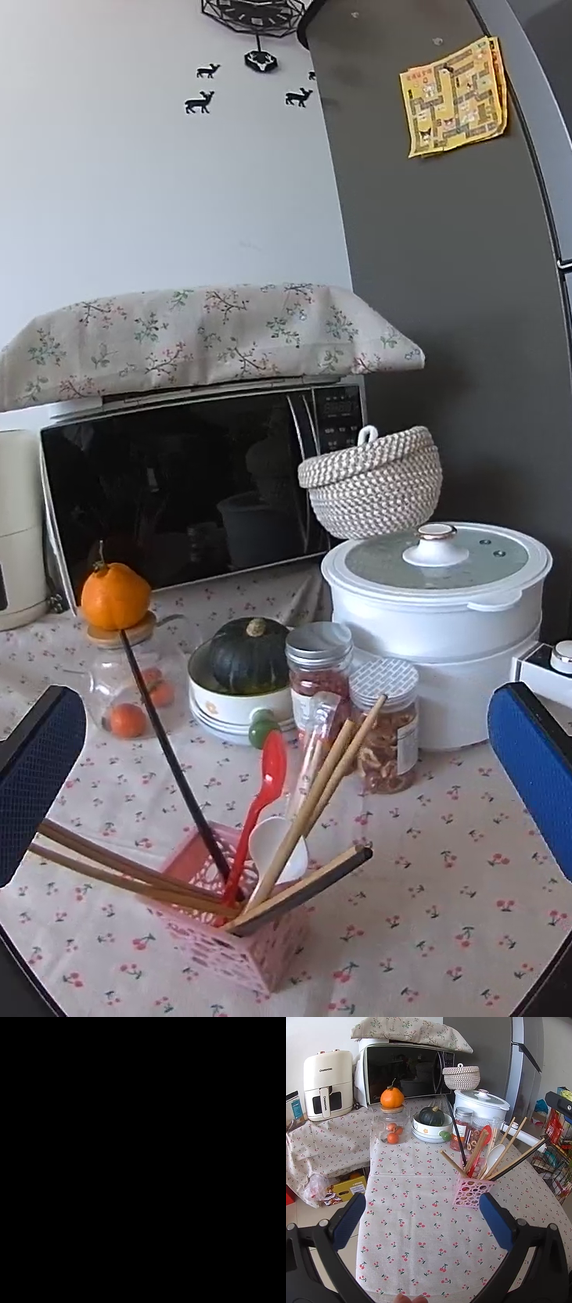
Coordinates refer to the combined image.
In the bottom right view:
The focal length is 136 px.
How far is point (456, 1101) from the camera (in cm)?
48.9
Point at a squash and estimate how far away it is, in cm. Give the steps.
Location: (431, 1117)
Endpoints: (418, 1116), (444, 1116)
Size in pixels = 444 - 418 = 26 px
Real size ≈ 9.5 cm
Depth = focal length · real size / size in pixels = 136 · 9.5 / 26 = 49.7 cm
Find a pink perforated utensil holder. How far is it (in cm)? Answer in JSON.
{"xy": [472, 1194], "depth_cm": 26.5}
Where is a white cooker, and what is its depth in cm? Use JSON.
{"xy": [480, 1102], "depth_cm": 39.2}
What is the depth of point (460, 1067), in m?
0.432
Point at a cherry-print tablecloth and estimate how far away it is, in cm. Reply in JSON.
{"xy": [419, 1237], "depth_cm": 23.5}
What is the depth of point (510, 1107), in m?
0.579
